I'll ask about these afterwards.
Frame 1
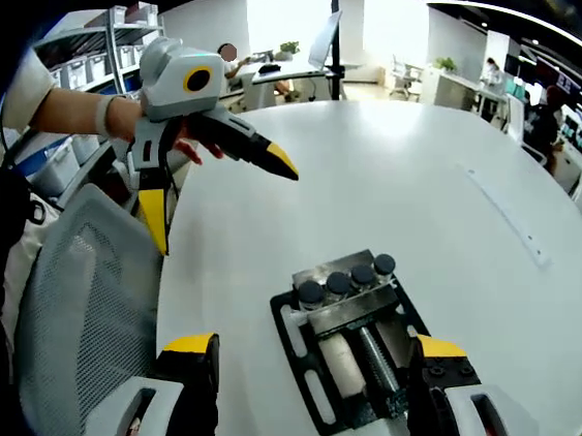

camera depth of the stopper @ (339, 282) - 16.2 cm
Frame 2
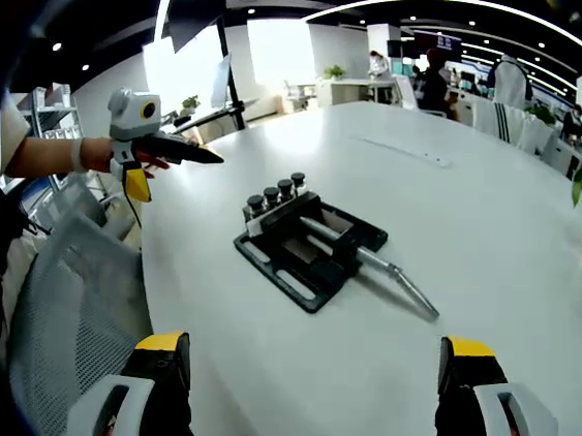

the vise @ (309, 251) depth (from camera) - 22.3 cm
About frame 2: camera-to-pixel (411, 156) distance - 42.3 cm
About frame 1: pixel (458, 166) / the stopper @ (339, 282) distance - 41.8 cm
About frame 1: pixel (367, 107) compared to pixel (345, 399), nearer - pixel (345, 399)
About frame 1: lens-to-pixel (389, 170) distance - 36.1 cm
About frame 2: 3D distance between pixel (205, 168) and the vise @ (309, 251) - 42.9 cm
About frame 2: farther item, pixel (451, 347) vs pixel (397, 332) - pixel (397, 332)
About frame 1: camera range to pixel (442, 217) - 27.5 cm
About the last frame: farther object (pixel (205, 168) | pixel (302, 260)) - pixel (205, 168)
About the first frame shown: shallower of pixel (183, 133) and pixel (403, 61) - pixel (183, 133)
